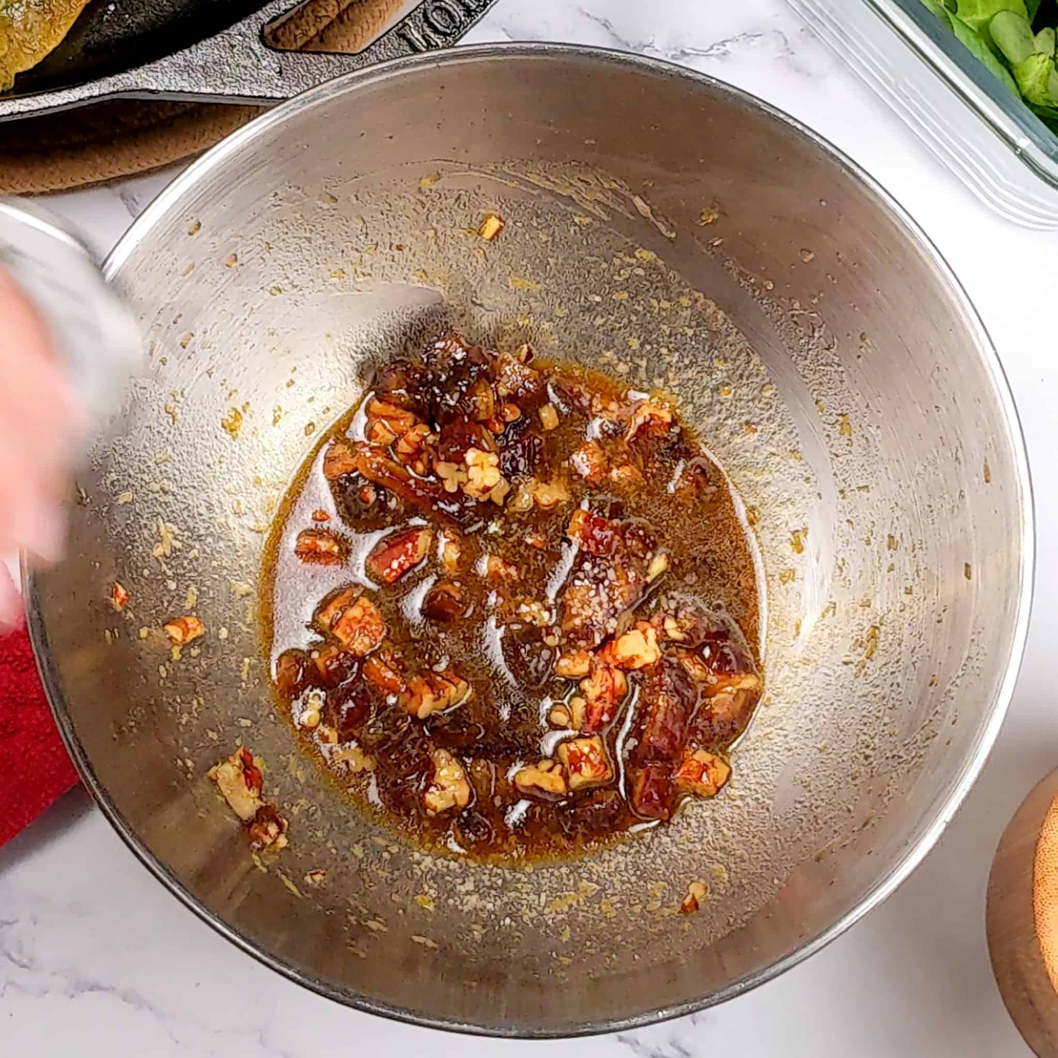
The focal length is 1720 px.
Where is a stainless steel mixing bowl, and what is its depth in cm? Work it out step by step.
Location: (651, 304)
Edges: (377, 74), (747, 985)
Size in pixels = sqrt((747 - 377)**2 + (985 - 74)**2) = 983 px
True size ~ 23.0 cm
Depth = focal length * true size / size in pixels = 1720 * 23.0 / 983 = 40.2 cm
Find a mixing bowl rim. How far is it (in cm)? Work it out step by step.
Location: (970, 324)
Edges: (563, 50), (585, 1035)
Size in pixels = sqrt((585 - 563)**2 + (1035 - 50)**2) = 985 px
True size ~ 21.1 cm
Depth = focal length * true size / size in pixels = 1720 * 21.1 / 985 = 36.8 cm
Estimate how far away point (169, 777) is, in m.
0.391
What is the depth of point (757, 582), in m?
0.432
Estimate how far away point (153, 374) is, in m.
0.389
